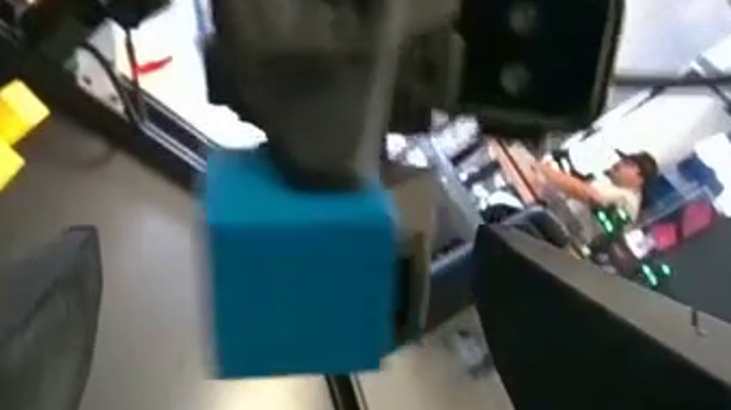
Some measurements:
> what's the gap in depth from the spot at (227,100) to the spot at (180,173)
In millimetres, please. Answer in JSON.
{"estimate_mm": 538}
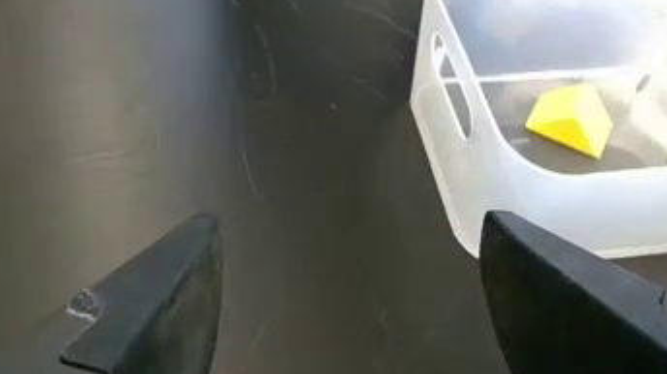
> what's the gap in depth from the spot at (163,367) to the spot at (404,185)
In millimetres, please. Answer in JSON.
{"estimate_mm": 258}
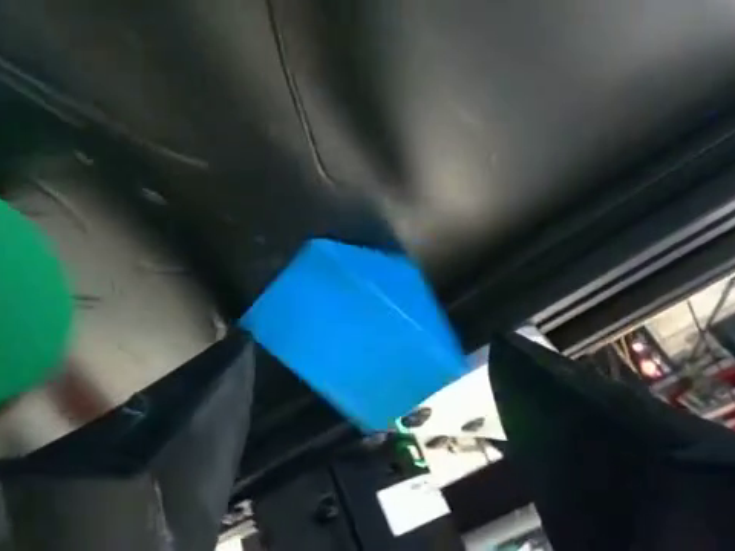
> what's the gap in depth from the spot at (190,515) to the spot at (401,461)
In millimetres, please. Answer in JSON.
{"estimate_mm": 82}
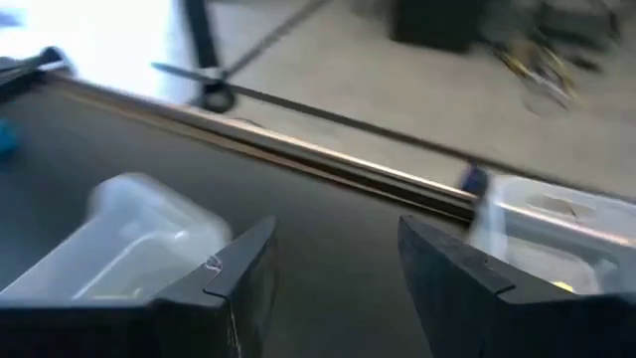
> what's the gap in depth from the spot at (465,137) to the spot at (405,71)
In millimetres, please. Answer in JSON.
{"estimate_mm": 435}
